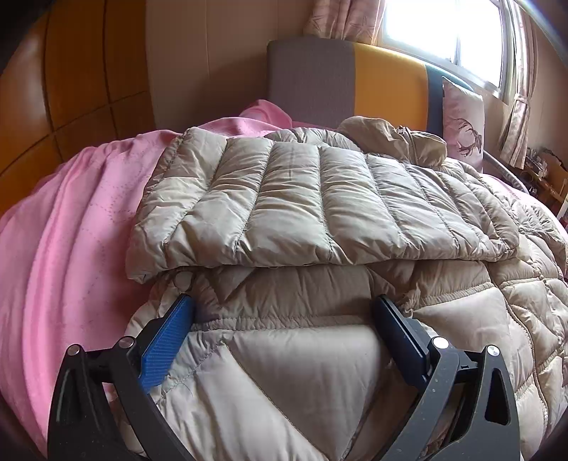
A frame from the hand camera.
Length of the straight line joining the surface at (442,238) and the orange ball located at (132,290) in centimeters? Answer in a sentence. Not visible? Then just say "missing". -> missing
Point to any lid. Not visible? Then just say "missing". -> missing
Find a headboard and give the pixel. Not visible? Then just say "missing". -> (386,82)
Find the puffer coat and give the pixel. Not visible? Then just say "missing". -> (319,220)
